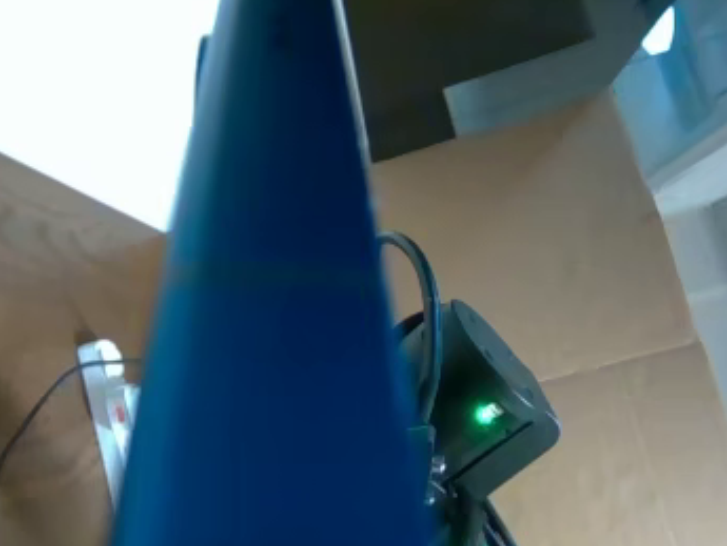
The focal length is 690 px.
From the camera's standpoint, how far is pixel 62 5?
49.2cm

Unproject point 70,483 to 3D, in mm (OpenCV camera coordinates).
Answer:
(-288, 207, 631)

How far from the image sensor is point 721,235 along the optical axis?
11.572 ft

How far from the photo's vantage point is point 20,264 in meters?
0.654

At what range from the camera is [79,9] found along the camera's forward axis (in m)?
0.501

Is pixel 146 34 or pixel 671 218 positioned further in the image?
pixel 671 218

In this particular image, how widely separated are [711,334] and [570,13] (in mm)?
2931

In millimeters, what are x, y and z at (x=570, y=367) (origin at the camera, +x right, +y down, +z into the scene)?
(308, 146, 1090)

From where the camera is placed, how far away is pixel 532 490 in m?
1.077

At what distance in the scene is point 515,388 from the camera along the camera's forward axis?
27.3 cm

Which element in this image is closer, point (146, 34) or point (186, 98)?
point (146, 34)

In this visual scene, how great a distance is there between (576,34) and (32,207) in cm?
78.0

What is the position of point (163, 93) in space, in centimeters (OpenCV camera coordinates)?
(-20.4, -18.2, 68.2)

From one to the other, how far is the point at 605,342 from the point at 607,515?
258 millimetres

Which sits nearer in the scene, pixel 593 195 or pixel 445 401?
pixel 445 401

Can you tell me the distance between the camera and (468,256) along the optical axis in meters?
1.118

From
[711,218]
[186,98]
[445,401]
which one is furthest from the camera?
[711,218]

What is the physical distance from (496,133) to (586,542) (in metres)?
0.641

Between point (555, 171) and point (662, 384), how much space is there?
356mm

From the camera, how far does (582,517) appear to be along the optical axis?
1.068 metres

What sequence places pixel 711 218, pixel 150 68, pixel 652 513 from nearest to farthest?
1. pixel 150 68
2. pixel 652 513
3. pixel 711 218

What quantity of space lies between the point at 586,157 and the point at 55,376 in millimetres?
841

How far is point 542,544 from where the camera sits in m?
1.068
